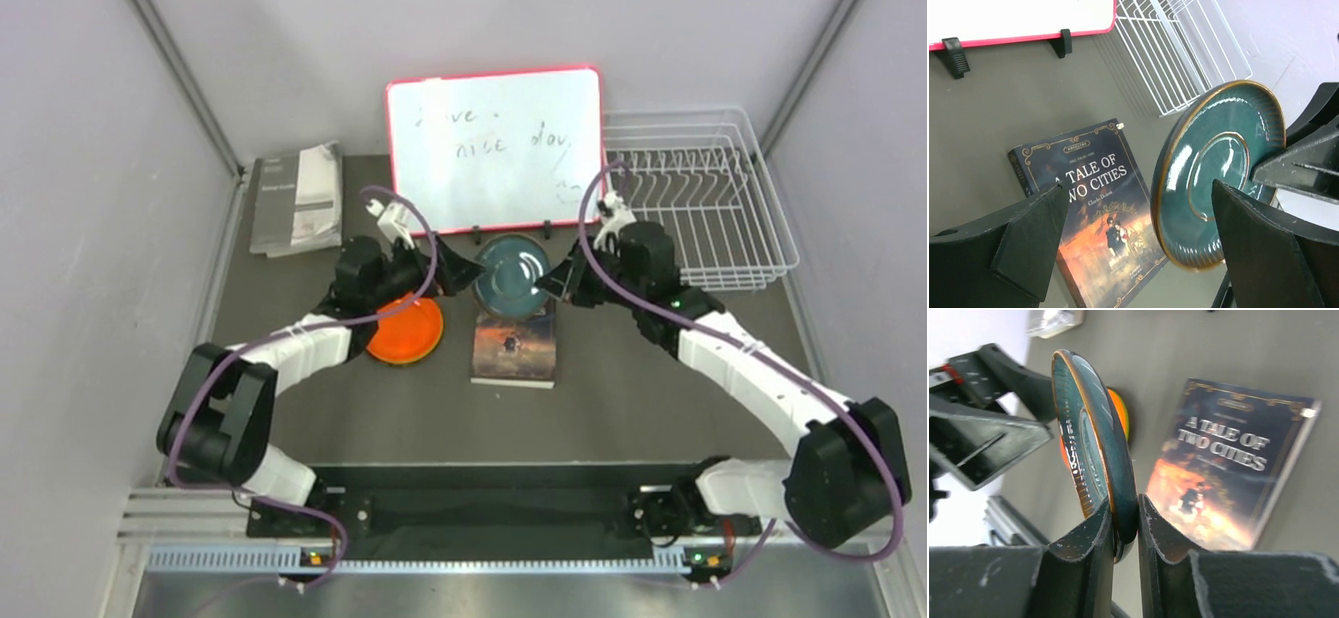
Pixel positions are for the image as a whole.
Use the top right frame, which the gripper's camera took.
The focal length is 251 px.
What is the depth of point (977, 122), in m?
0.253
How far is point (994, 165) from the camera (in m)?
0.251
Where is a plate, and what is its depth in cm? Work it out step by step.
Pixel: (1217, 173)
Edge pixels: (1159, 245), (1274, 95)
Size in pixels = √((1274 - 1159)² + (245 - 95)²) = 189 px
Actual size ≈ 13.3 cm
Depth = focal length · actual size / size in pixels = 251 · 13.3 / 189 = 17.7 cm
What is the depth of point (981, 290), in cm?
7.1
